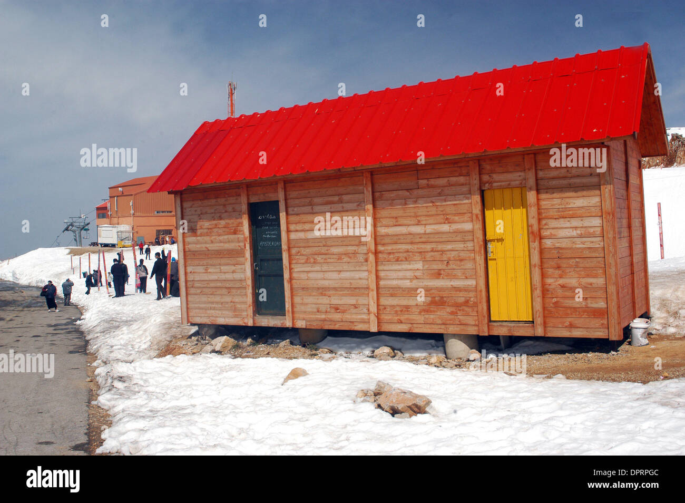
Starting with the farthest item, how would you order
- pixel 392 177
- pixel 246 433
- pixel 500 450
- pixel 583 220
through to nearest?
pixel 392 177 → pixel 583 220 → pixel 246 433 → pixel 500 450

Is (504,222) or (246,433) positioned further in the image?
(504,222)

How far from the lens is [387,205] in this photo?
9.25 metres

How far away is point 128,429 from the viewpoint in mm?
6219

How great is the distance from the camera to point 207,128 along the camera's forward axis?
41.5 feet

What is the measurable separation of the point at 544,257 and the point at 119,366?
26.2 ft

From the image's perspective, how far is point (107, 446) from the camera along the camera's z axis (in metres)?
5.75

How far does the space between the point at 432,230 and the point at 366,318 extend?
2.05 m

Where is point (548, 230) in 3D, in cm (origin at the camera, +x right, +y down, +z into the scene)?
(319, -33, 795)

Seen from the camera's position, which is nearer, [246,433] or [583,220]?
[246,433]

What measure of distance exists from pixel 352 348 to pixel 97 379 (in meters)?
4.70

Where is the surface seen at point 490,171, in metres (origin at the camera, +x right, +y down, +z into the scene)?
(2.42, -1.31, 8.40)

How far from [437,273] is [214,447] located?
189 inches

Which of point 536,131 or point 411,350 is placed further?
point 411,350

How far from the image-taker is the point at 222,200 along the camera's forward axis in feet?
36.4

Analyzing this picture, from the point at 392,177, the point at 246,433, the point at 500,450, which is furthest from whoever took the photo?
the point at 392,177

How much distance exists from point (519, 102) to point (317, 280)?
4836mm

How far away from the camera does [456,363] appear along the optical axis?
862cm

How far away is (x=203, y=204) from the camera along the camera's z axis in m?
11.3

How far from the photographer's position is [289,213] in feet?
33.7

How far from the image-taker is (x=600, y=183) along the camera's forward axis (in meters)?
7.64
